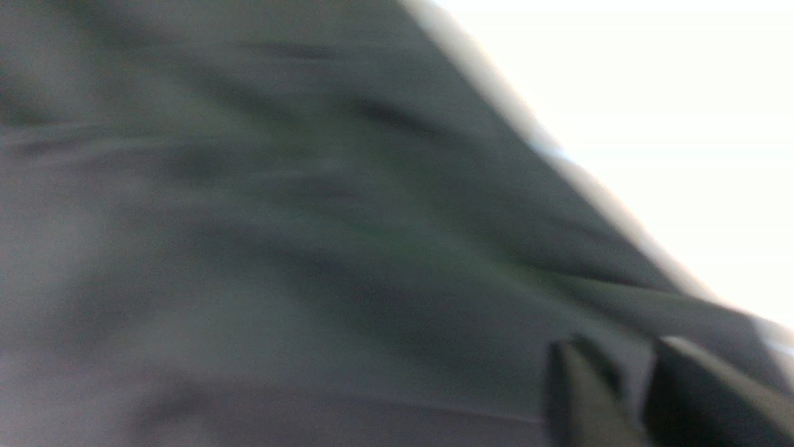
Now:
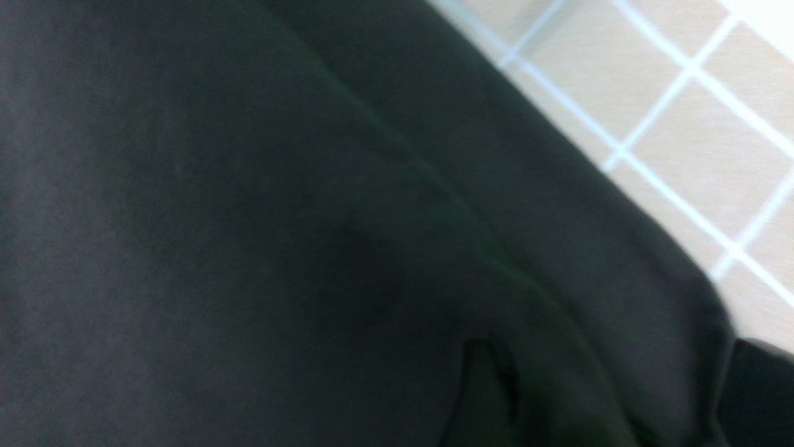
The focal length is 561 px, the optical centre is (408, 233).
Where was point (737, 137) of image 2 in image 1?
out of view
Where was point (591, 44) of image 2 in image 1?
out of view
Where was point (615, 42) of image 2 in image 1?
out of view
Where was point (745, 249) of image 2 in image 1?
out of view
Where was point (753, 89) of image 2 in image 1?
out of view
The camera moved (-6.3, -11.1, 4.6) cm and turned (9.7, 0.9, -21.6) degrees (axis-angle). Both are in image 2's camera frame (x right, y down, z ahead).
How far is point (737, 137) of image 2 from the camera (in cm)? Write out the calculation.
Match in image 1: out of view, so can't triangulate
Depth ≈ 18.2 cm
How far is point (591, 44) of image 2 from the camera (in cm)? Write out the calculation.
Match in image 1: out of view, so can't triangulate
Depth ≈ 18.6 cm
